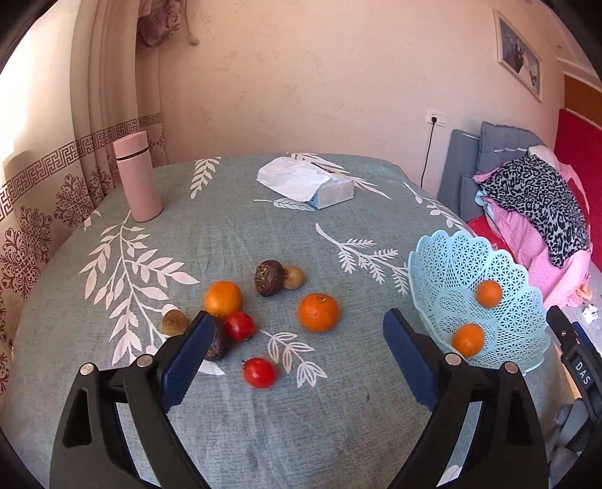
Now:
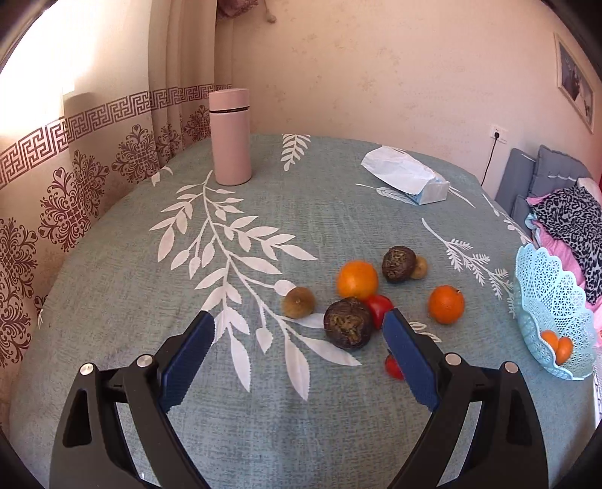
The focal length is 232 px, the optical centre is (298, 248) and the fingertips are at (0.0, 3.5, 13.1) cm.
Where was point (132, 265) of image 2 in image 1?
[68, 304]
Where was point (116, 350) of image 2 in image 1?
[61, 370]
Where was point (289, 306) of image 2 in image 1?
[164, 327]
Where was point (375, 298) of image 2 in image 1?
[235, 313]
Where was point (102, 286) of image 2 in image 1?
[50, 324]
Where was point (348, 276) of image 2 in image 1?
[210, 296]
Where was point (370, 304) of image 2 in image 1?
[229, 320]
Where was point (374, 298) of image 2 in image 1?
[234, 314]
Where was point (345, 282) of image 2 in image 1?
[209, 302]
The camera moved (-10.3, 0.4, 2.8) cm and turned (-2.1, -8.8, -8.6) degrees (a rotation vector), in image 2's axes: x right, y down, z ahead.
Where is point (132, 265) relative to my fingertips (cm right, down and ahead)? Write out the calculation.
Match in image 1: (68, 304)
Lens distortion: too large to triangulate
Depth by eye ≈ 20.8 cm
Right of the camera ≈ -18.2 cm
Down from the camera ≈ 1.9 cm
From the fingertips = (right, down, depth) − fingertips = (-18.2, 1.9, 20.8) − (0.0, 3.5, 13.1) = (-18.2, -1.6, 7.7) cm
Between the fingers? no
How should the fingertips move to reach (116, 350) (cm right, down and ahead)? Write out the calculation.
Match in image 1: (61, 370)
Lens distortion: too large to triangulate
Depth by eye ≈ 13.8 cm
Right of the camera ≈ -15.6 cm
Down from the camera ≈ 8.7 cm
From the fingertips = (right, down, depth) − fingertips = (-15.6, 8.7, 13.8) − (0.0, 3.5, 13.1) = (-15.6, 5.2, 0.7) cm
Between the fingers? no
